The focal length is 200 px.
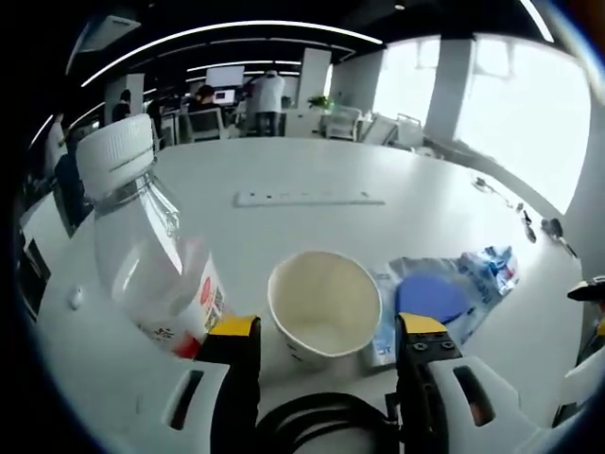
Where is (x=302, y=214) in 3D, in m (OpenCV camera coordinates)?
(-0.029, -0.030, 0.327)

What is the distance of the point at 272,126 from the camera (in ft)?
7.818

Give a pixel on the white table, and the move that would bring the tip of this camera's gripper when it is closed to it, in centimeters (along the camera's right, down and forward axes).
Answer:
[312,170], offset (-1.9, -21.0, 37.6)

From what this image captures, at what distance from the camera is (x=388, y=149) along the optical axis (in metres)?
0.901

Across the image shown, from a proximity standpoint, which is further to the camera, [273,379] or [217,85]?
[217,85]

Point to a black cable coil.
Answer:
[321,416]

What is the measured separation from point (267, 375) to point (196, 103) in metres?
2.582

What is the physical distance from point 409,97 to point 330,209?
11.791 feet

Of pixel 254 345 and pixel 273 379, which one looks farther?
pixel 273 379

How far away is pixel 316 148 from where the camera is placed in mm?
705

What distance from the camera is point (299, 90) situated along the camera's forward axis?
4371mm

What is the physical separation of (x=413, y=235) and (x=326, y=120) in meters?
3.070

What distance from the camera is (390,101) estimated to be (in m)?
3.130

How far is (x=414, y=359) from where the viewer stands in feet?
0.204

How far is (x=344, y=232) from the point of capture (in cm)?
30.2

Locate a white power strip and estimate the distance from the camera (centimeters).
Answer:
[311,199], 37.3 centimeters

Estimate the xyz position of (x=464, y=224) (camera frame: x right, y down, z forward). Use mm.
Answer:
(341, -19, 389)

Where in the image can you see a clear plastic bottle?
(150, 256)

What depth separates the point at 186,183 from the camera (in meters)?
0.381

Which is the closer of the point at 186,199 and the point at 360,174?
the point at 186,199

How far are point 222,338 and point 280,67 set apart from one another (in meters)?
5.974

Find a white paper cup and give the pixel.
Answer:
(325, 302)
